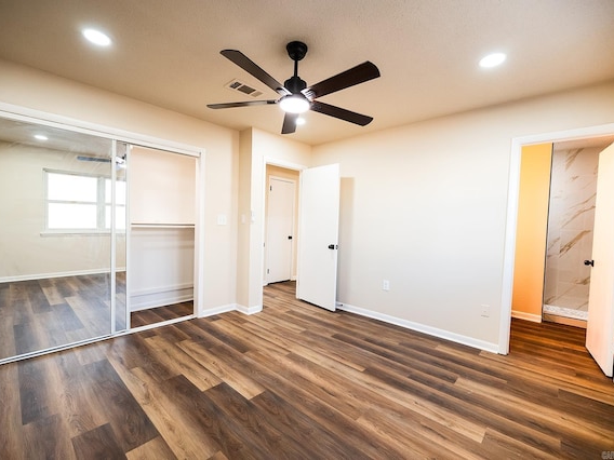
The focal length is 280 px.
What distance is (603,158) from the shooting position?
2.94 meters

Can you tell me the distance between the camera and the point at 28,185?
2.43m

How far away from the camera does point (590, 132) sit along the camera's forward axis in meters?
2.48

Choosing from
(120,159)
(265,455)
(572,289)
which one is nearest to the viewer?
(265,455)

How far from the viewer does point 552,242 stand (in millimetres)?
4109

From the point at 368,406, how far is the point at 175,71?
3.10m

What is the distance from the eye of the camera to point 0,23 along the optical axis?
70.1 inches

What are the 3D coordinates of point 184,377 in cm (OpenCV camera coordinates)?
(-102, 122, 225)

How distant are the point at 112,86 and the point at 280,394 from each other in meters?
3.22

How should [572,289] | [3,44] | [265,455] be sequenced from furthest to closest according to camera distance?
[572,289], [3,44], [265,455]

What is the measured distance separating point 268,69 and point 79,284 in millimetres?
2871

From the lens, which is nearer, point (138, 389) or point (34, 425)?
point (34, 425)

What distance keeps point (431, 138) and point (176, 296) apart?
4191mm

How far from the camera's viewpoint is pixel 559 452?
1.65 meters

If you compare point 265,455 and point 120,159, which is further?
point 120,159

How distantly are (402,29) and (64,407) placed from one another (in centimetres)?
340

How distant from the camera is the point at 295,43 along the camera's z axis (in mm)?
1935

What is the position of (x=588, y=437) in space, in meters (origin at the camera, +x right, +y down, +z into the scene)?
(1.76, 1.30, 1.78)

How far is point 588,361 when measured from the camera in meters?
2.81

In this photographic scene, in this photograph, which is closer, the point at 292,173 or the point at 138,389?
the point at 138,389

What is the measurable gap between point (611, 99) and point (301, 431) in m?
3.58

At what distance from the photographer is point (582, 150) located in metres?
3.94

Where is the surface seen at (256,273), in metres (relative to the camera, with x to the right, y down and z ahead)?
(-0.72, 0.62, 3.89)
